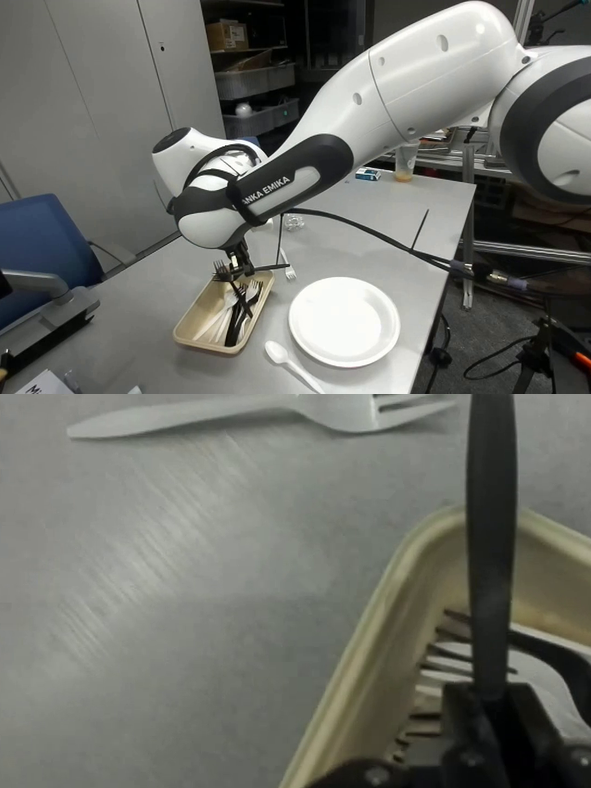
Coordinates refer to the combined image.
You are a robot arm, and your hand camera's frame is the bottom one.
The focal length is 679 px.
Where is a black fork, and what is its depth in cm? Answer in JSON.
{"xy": [491, 510], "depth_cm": 15.8}
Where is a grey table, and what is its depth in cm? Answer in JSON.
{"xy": [43, 695], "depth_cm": 27.6}
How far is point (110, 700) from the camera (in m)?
0.270
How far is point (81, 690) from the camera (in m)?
0.272
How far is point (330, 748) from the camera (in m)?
0.203
